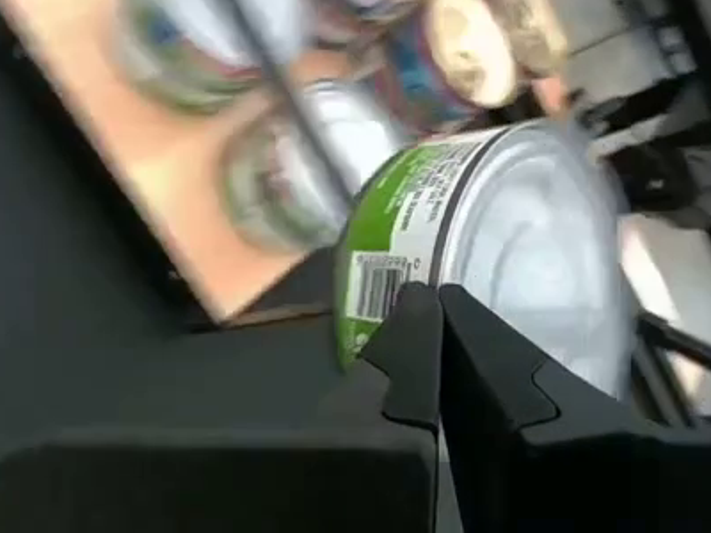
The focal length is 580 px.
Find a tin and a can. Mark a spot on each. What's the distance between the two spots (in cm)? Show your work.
Tin: at (452, 68), depth ≈ 34.7 cm
Can: at (429, 238), depth ≈ 11.1 cm
Offset in the image plane ≈ 10.1 cm
Depth offset = 34.7 - 11.1 = 23.6 cm
Total distance = √(offset in the image plane² + depth offset²) = √(10.1² + 23.6²) = 25.7 cm
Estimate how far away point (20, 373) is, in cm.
27.1
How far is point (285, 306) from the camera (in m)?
0.382
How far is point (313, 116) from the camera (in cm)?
28.3
